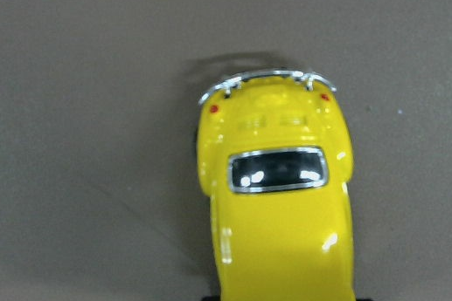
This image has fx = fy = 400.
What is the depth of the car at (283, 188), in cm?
11.1
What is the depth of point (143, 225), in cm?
14.5
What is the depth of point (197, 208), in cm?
14.3
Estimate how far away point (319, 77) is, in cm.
12.8
